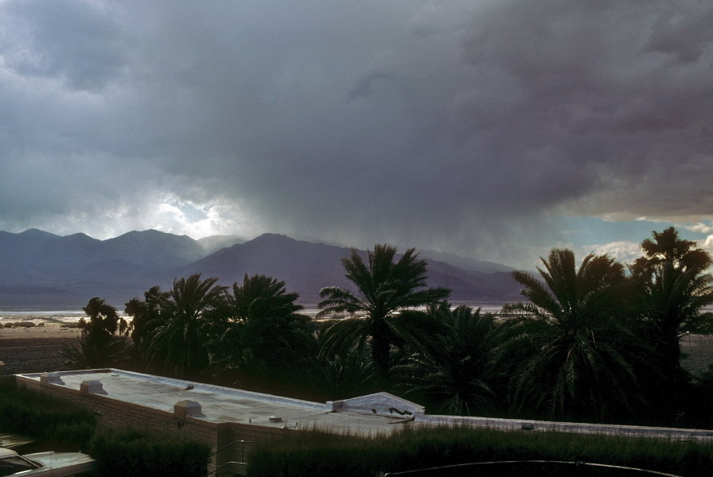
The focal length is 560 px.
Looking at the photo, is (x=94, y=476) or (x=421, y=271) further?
(x=421, y=271)

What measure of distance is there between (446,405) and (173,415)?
9.45 m

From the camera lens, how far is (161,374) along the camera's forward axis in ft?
93.5

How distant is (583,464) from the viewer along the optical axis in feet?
25.6

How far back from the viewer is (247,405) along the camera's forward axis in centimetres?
1630

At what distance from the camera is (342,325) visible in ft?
76.1

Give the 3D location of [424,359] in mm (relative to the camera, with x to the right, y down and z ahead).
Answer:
(2573, 4589, 21203)

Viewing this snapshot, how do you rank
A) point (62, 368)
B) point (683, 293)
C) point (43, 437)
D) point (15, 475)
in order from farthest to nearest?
1. point (62, 368)
2. point (683, 293)
3. point (43, 437)
4. point (15, 475)

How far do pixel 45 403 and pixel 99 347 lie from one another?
55.4 feet

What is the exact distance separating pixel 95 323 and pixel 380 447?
2907 cm

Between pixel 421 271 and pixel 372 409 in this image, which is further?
pixel 421 271

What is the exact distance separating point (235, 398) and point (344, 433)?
323 inches

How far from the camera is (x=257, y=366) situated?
23844mm

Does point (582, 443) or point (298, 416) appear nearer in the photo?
point (582, 443)

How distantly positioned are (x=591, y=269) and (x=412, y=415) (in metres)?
8.33

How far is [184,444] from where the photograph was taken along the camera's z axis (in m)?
10.1

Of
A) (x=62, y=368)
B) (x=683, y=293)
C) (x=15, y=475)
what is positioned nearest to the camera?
(x=15, y=475)

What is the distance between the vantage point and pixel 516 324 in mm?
19281

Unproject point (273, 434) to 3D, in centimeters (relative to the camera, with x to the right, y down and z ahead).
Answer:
(-172, 406, 1159)

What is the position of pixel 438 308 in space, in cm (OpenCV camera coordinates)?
(372, 317, 2556)

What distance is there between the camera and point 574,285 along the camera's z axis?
17969 mm

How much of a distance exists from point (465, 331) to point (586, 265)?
5.10 metres

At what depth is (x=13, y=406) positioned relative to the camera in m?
16.0
